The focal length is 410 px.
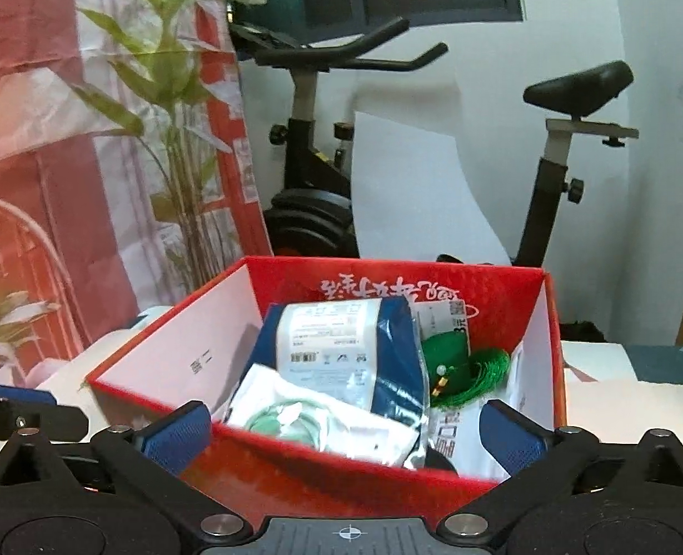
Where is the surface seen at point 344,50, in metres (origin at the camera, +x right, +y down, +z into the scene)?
(0.005, -0.384, 0.628)

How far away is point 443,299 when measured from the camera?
0.365 m

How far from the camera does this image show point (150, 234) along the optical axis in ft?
2.227

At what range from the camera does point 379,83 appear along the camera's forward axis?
1.105 metres

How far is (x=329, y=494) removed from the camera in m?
0.186

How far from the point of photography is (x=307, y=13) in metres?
1.254

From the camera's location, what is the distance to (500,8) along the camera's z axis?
982 mm

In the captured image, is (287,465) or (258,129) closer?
(287,465)

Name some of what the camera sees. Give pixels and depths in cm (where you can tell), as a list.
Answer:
- green cord (309, 420)
- exercise bike (559, 139): 73.4 cm
- plant (169, 84): 66.9 cm
- red cardboard box (320, 478): 18.3 cm

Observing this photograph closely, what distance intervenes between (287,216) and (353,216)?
0.204 metres

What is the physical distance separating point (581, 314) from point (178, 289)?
1114mm

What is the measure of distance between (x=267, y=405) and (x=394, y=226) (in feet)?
2.182

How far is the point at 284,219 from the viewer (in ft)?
3.448

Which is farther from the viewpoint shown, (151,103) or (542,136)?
(542,136)

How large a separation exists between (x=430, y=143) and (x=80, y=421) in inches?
40.07

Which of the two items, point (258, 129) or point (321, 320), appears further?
point (258, 129)

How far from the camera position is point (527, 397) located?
0.848 ft

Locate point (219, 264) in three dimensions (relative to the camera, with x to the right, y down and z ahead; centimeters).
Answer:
(-25.3, -2.9, 83.8)
